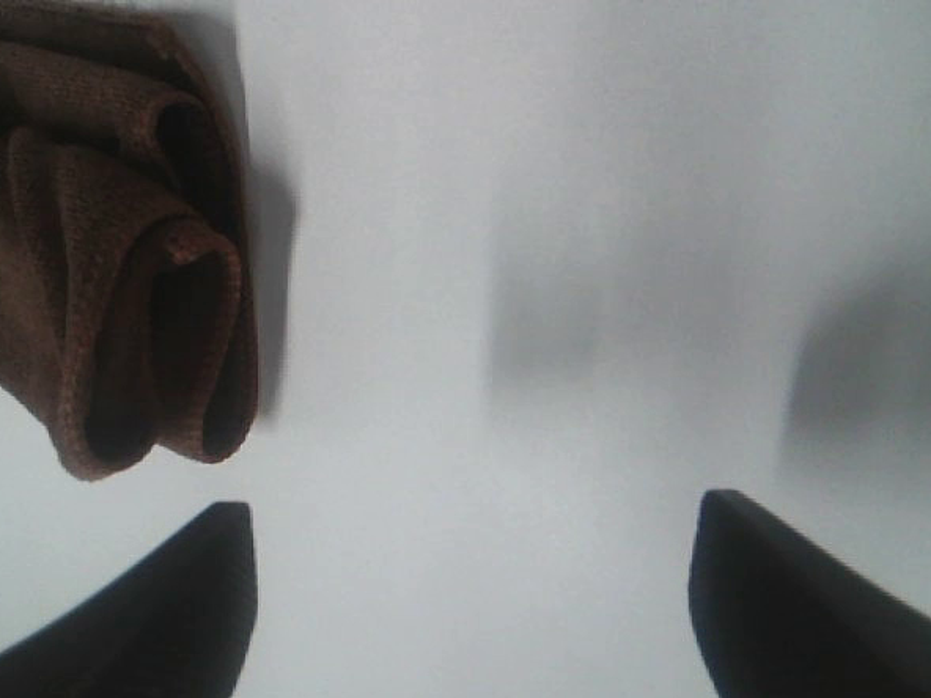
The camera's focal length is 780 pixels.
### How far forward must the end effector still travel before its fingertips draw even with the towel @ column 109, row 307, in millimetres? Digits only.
47

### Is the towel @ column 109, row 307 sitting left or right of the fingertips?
left

